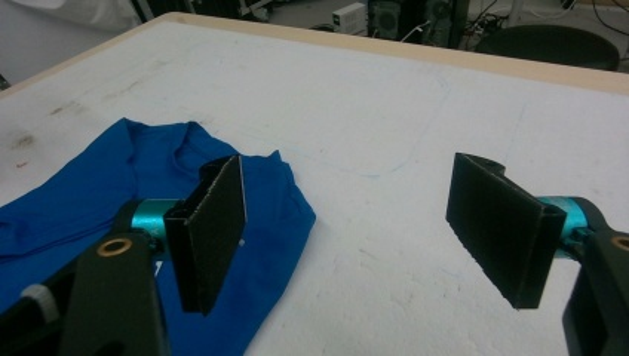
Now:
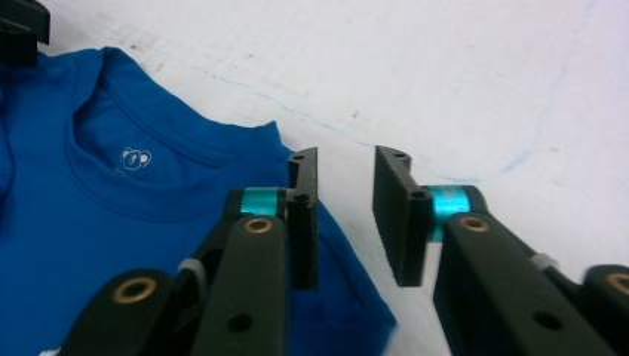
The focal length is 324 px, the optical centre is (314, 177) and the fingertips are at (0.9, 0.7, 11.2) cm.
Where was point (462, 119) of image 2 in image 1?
[374, 150]
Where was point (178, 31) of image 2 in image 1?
[226, 115]
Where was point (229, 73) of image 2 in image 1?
[255, 134]
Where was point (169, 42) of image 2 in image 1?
[221, 120]
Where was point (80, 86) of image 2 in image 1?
[175, 140]
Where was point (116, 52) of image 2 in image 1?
[194, 124]
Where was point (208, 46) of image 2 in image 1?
[243, 121]
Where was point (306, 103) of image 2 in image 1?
[296, 146]
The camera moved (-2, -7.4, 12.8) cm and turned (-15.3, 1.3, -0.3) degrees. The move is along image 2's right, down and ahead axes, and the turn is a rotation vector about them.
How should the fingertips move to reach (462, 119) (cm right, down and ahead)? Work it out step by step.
In image 1: (374, 150)
Lens distortion: small
With the camera's turn undone = (374, 150) rotated by (15.3, -1.3, 0.3) degrees = (370, 59)
Parallax in x = 370 − 462 = -92 px
Pixels from centre = 370 − 314 = 56 px
Depth = (focal length × move right − pixels from centre × move ahead) ÷ parallax = (324 × (-2) − 56 × 12.8) ÷ (-92) = (-648 − 716.8) ÷ (-92) = -1364.8 ÷ (-92) = 14.8 cm
Right of the camera = (x − centre x) × depth ÷ focal length = (462 − 314) × 14.8 ÷ 324 = 6.8 cm
Down from the camera = (y − centre y) × depth ÷ focal length = (119 − 177) × 14.8 ÷ 324 = -2.6 cm
From the fingertips = (right, down, depth) − fingertips = (6.8, -2.6, 14.8) − (0.9, 0.7, 11.2) = (5.9, -3.3, 3.6) cm
Between the fingers? no
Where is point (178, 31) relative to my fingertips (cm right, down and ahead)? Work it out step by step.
In image 1: (226, 115)
Lens distortion: small
With the camera's turn undone = (226, 115) rotated by (15.3, -1.3, 0.3) degrees = (210, 17)
Parallax in x = 210 − 178 = 32 px
Pixels from centre = 210 − 314 = -104 px
Depth = (focal length × move right − pixels from centre × move ahead) ÷ parallax = (324 × (-2) − (-104) × 12.8) ÷ 32 = (-648 − (-1331.2)) ÷ 32 = 683.2 ÷ 32 = 21.4 cm
Right of the camera = (x − centre x) × depth ÷ focal length = (178 − 314) × 21.4 ÷ 324 = -9.0 cm
Down from the camera = (y − centre y) × depth ÷ focal length = (31 − 177) × 21.4 ÷ 324 = -9.6 cm
From the fingertips = (right, down, depth) − fingertips = (-9.0, -9.6, 21.4) − (0.9, 0.7, 11.2) = (-9.9, -10.3, 10.2) cm
Between the fingers? no
